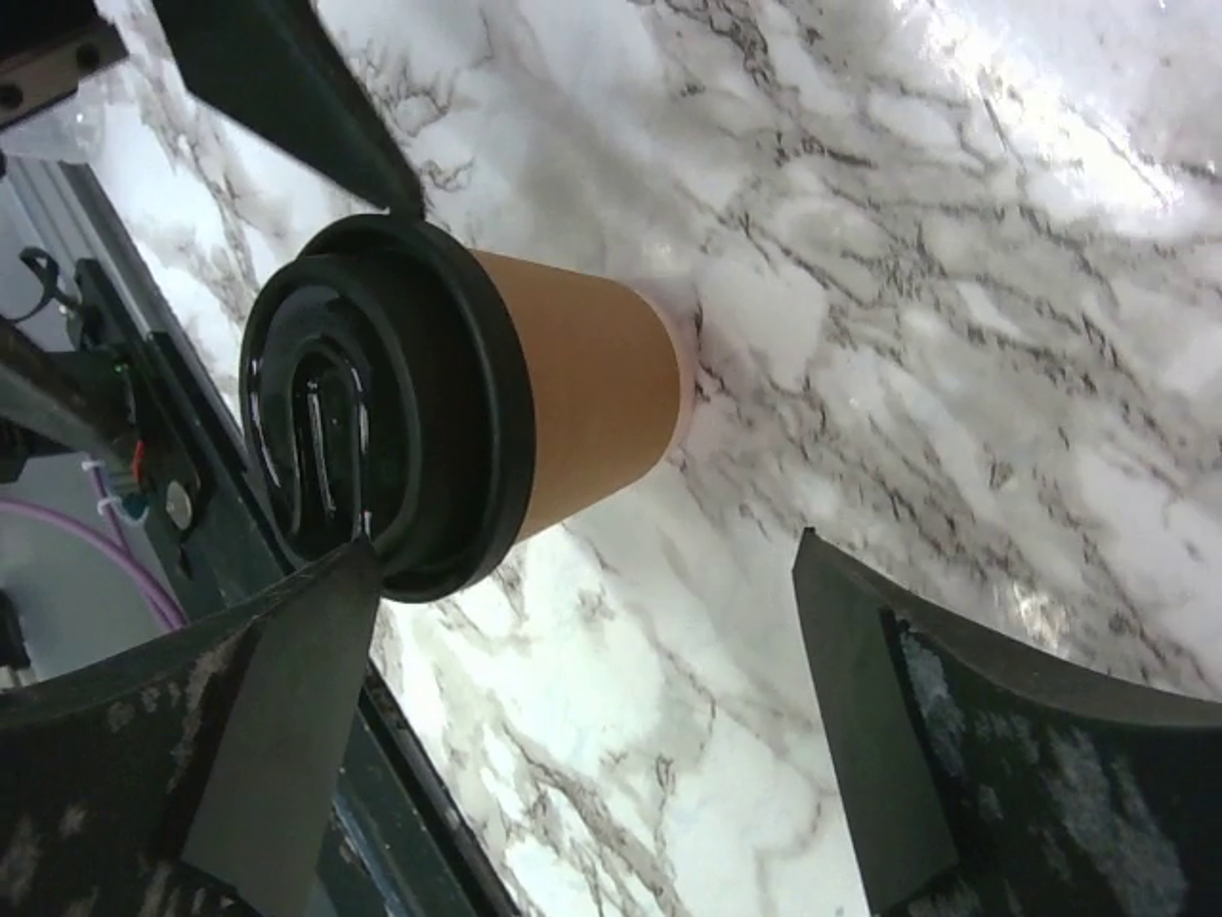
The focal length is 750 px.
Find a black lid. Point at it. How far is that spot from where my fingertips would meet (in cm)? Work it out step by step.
Where the fingertips would meet: pixel (585, 562), depth ≈ 14.9 cm
Black lid: pixel (388, 405), depth ≈ 14.8 cm
Forward = object depth - fingertip depth = 14.8 - 14.9 = -0.1 cm
Right of the fingertips ≈ -3.9 cm
Down from the fingertips ≈ -3.1 cm
Total distance = √(forward² + right² + down²) = √((-0.1)² + (-3.9)² + (-3.1)²) = 5.0 cm
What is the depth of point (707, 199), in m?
0.213
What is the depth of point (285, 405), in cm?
16.8
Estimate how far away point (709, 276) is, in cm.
21.7
